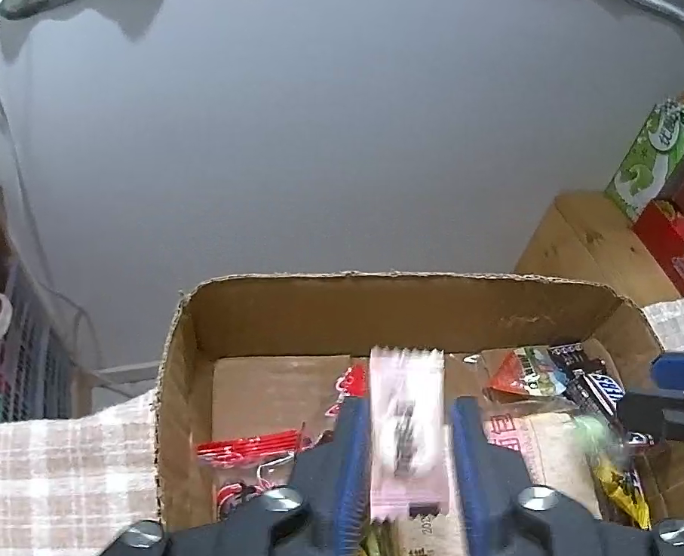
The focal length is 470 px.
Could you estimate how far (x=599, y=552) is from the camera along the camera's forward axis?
5.6cm

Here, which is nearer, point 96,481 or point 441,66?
point 96,481

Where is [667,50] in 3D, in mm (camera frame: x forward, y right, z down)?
(600, 559, -416)

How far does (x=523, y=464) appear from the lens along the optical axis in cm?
8.7

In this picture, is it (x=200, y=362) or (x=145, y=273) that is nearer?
(x=200, y=362)

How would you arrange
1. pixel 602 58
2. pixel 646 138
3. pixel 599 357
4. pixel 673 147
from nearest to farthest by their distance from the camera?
pixel 599 357, pixel 602 58, pixel 673 147, pixel 646 138

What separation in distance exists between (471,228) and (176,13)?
0.641 meters

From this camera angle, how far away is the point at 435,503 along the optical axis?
4.32 inches

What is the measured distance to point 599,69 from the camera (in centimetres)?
62.0

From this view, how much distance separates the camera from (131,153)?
1.836 feet

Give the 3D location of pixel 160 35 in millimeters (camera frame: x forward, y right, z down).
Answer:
(453, -217, -274)

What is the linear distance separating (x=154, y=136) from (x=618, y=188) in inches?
34.33

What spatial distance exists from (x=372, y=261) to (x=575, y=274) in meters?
0.393

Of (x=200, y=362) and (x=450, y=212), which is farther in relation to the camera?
(x=450, y=212)

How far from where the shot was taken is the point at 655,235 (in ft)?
2.456

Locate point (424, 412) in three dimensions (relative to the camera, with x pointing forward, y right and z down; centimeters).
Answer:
(12.3, 2.2, 3.7)

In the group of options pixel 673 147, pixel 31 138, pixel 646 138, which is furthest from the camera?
pixel 646 138

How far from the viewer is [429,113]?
0.634 meters

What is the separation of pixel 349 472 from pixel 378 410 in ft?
0.114

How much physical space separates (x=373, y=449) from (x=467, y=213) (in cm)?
76.1

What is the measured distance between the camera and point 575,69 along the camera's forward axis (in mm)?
615

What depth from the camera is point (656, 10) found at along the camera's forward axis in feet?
1.746

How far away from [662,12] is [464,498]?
83.0 cm
